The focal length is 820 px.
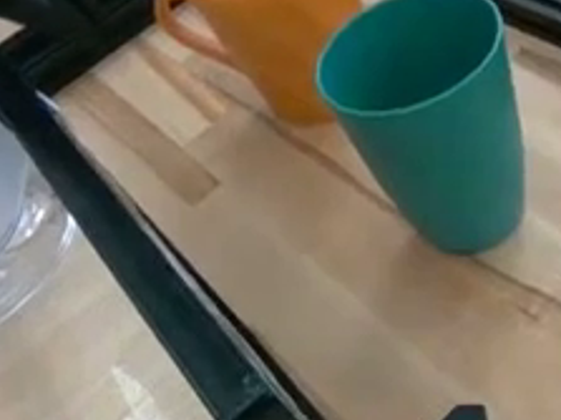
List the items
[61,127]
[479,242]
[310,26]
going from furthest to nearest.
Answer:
[310,26] > [479,242] > [61,127]

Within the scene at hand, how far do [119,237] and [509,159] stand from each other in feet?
0.664

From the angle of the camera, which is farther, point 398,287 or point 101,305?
point 398,287

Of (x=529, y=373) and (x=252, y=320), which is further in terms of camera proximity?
(x=252, y=320)

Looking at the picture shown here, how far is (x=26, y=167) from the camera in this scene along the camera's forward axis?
0.833ft

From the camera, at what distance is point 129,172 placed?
54.1 centimetres

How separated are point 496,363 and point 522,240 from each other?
0.066m

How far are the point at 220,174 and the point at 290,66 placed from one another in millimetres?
79

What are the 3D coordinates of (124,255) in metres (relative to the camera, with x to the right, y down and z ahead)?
(-0.032, 0.010, 0.188)

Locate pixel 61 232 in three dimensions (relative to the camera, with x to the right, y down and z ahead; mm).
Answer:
(-61, 7, 256)

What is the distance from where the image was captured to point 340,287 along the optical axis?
1.317ft

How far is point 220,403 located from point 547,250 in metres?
0.249

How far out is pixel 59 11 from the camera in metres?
0.474

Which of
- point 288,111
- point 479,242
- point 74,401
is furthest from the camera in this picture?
point 288,111

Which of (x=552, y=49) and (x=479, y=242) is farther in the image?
(x=552, y=49)

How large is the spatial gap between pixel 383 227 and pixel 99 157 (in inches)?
8.85

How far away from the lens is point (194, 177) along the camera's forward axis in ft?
1.673

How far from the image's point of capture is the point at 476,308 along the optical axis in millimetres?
357

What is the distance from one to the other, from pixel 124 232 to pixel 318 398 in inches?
7.58

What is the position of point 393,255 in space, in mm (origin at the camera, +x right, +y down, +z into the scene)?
(55, 22, 400)

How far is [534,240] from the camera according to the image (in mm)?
368

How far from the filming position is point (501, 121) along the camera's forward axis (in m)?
0.326

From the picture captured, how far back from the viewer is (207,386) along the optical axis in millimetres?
154
